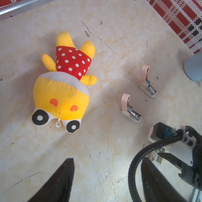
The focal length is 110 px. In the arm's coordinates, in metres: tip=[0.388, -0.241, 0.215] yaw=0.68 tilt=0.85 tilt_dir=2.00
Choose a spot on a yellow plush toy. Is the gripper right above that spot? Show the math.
Yellow plush toy: at (63, 87)
Going straight down, the gripper lands at: (82, 151)
Gap right in the image ≈ -0.053 m
Gap up in the image ≈ 0.115 m
Image right, in the arm's axes = (cos(yaw), sin(yaw)) = (cos(0.68), sin(0.68)) = (0.778, 0.629)
Image up, in the arm's axes = (-sin(yaw), cos(yaw)) = (-0.629, 0.778)
Move = gap right × image right + gap up × image up = -0.053 × (0.778, 0.629) + 0.115 × (-0.629, 0.778) = (-0.114, 0.056) m
Goal = tip + move = (0.388, -0.241) + (-0.114, 0.056) = (0.274, -0.185) m
Distance to move = √((-0.114)² + 0.056²) = 0.127 m
Lined up (within 0.02 m)? 0.127 ≥ 0.02, so no
